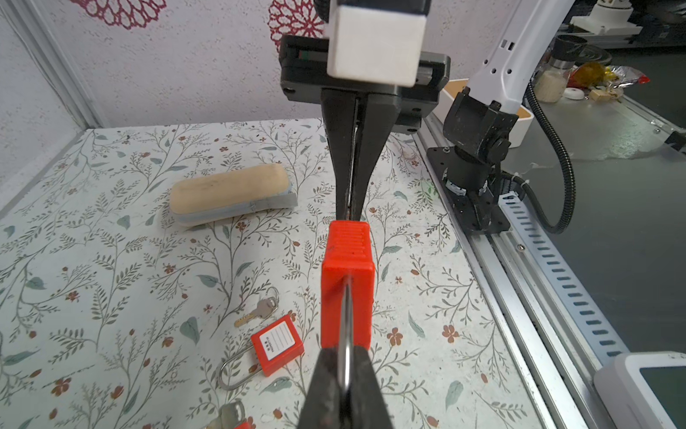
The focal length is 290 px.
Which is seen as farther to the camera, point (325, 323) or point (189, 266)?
point (189, 266)

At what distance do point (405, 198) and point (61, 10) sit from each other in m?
0.731

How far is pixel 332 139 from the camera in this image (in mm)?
171

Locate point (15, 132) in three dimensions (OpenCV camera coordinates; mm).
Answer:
(-607, -145, 530)

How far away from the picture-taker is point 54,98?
60.5cm

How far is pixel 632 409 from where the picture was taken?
0.261m

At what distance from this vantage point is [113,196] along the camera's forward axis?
19.40 inches

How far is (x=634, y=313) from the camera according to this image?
354 millimetres

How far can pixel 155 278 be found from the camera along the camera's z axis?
1.282 ft

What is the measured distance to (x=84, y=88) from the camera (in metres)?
0.628

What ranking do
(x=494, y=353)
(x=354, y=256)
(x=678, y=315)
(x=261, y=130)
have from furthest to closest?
(x=261, y=130)
(x=678, y=315)
(x=494, y=353)
(x=354, y=256)

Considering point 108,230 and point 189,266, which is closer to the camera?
point 189,266

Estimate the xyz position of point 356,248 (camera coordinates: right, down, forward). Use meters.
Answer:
(0.005, 0.013, 0.123)

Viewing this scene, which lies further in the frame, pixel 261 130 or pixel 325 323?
pixel 261 130

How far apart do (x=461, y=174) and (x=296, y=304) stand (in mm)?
305

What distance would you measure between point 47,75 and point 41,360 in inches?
22.27

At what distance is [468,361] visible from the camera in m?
0.321

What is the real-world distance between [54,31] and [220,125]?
1.145 feet

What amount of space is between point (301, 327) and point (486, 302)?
0.227 metres

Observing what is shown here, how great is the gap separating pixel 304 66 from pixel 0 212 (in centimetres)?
62.1

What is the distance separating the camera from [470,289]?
37.6 cm

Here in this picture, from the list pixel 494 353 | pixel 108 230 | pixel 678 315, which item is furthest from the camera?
pixel 108 230

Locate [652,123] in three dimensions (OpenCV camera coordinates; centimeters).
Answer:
(68.1, -18.7, 63.2)
